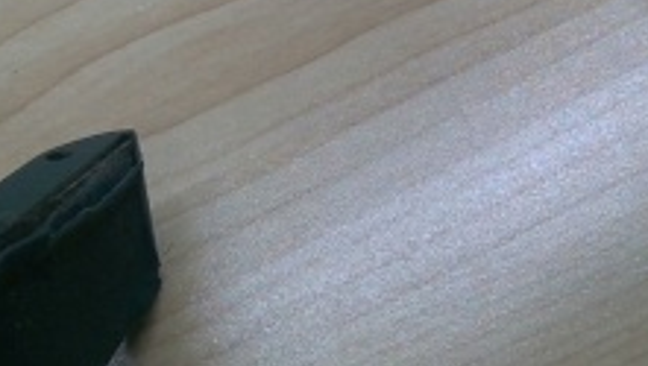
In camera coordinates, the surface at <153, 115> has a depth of 0.114 m.
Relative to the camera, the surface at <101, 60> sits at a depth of 0.119 m.
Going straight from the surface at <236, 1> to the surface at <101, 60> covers 0.026 m.
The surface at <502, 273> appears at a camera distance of 0.097 m.
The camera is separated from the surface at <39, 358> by 0.069 m.
